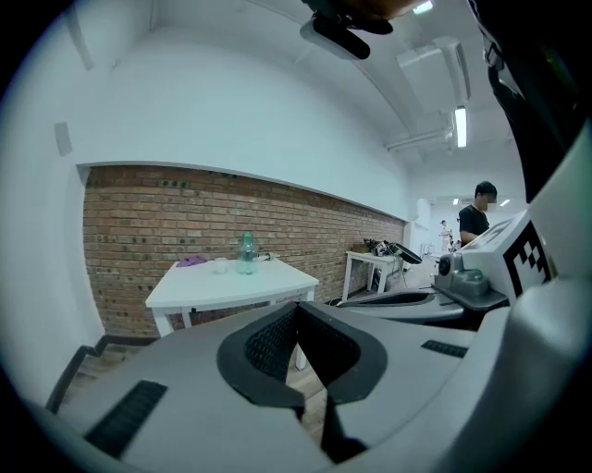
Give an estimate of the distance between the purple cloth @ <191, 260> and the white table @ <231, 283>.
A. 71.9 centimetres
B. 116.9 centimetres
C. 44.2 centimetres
C.
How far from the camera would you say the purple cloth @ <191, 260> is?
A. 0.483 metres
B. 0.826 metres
B.
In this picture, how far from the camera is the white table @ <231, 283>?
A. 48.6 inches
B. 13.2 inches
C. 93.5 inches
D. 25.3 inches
D.
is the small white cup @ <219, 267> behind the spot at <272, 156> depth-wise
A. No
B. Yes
A.
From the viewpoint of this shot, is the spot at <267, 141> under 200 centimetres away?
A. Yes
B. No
A.
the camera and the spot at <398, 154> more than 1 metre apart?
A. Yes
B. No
A.
